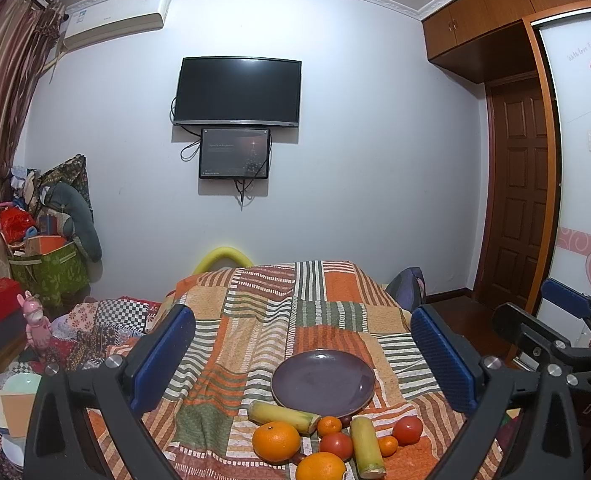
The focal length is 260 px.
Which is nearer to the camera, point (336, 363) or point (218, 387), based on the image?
point (218, 387)

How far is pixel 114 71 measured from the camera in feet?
3.612

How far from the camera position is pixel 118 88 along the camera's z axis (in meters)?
1.145

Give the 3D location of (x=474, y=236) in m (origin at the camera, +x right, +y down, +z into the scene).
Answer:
(1.617, -0.019, 1.947)

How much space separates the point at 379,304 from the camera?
760 millimetres

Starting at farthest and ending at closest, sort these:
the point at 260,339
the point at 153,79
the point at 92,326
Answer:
the point at 153,79 > the point at 92,326 > the point at 260,339

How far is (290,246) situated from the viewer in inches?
63.18

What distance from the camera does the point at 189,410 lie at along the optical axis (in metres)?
0.331

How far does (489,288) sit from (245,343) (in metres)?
2.180

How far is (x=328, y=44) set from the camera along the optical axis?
4.423ft

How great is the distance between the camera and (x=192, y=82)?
46.97 inches

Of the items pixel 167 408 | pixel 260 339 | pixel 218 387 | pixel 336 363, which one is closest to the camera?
pixel 167 408

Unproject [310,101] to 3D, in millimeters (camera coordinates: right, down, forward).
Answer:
(84, -846, 1425)

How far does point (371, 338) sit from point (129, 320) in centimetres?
83.7

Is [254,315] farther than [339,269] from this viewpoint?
No

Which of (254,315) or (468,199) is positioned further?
(468,199)

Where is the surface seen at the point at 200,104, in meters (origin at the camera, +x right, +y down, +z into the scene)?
(-0.535, -0.751, 1.237)

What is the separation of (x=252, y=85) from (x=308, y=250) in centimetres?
106.2

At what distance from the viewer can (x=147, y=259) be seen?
143.1 cm

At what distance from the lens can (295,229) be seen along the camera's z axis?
5.207 feet

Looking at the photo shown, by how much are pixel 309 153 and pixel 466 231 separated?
1.528m

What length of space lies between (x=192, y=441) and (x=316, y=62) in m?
1.816

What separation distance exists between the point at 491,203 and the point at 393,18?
68.74 inches
